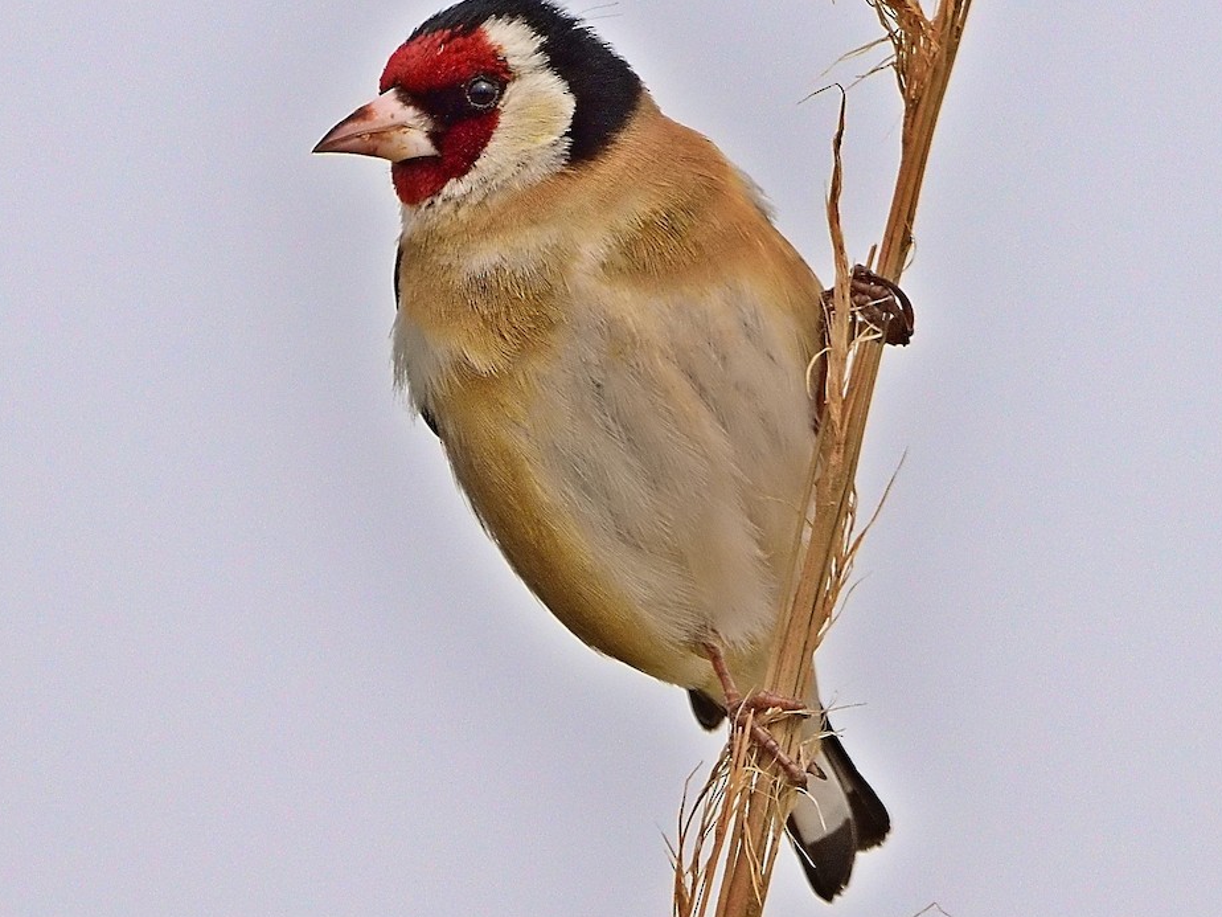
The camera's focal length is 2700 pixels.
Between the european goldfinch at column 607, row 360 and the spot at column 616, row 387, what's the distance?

~0.3 centimetres

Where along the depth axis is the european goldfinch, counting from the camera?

I'd estimate 30.2 centimetres.

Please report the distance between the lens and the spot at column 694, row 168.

I'd say 31.3 centimetres.

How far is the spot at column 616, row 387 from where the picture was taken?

It's roughly 30.2 centimetres from the lens.

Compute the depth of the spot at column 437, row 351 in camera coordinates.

Maybe 31.0 centimetres.

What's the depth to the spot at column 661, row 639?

31.9 centimetres or so.

